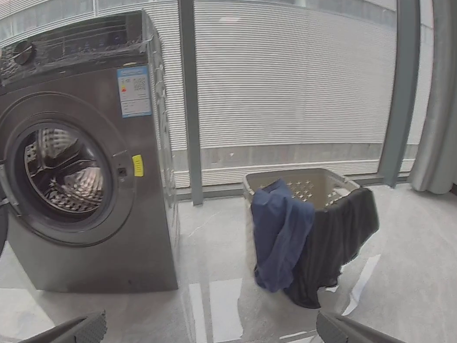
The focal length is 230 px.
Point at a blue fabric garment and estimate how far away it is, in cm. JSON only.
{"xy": [281, 220], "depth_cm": 58.0}
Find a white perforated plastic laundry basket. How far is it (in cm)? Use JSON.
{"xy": [319, 187], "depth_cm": 87.1}
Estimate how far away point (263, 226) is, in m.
0.599
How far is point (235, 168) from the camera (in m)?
1.455
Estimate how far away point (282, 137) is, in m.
1.388
